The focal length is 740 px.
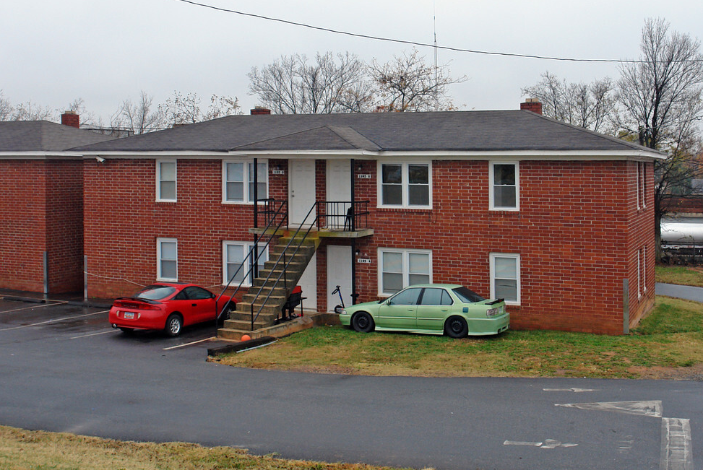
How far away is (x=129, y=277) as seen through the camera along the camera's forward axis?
2572 cm

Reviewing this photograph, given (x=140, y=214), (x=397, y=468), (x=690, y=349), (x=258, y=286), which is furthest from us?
(x=140, y=214)

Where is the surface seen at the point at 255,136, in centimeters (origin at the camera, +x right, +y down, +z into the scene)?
(-327, -335, 2505)

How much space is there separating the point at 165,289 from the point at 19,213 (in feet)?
35.7

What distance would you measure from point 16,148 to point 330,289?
13.9 meters

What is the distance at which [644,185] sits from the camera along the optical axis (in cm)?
2419

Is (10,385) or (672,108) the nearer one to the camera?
(10,385)

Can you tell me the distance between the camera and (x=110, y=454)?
999cm

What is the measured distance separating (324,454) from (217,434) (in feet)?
6.36

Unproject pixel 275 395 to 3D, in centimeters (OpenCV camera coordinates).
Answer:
(-136, 287, 1339)

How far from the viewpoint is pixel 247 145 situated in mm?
22491

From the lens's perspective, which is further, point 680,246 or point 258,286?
point 680,246

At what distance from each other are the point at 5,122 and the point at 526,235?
2293cm

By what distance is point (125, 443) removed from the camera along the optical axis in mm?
10604

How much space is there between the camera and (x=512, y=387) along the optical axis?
13.8 meters

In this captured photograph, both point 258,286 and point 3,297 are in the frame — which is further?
point 3,297

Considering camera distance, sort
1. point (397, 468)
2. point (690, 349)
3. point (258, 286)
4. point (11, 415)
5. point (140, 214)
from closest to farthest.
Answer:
1. point (397, 468)
2. point (11, 415)
3. point (690, 349)
4. point (258, 286)
5. point (140, 214)

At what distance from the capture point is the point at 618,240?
19.1 m

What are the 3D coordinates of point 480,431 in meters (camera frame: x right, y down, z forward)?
(1.89, 2.89, 10.95)

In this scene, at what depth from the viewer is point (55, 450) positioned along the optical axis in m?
10.0

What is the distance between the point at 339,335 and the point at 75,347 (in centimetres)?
652

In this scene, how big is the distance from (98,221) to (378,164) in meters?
10.7

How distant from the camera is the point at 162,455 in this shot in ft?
32.7
